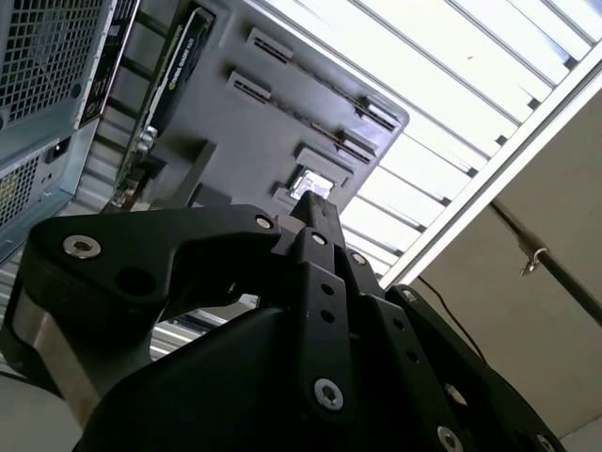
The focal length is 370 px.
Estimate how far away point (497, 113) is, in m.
0.345
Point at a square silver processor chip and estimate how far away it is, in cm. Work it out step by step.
Position in the image: (308, 181)
Edge pixels: (295, 181), (328, 197)
Span in the image = √((328 − 295)² + (197 − 181)²) = 37 px
Physical span ≈ 3.6 cm
Depth = focal length × physical span ÷ span in the image = 370 × 3.6 ÷ 37 = 36.0 cm
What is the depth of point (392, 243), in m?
0.422
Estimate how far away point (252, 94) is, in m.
0.309
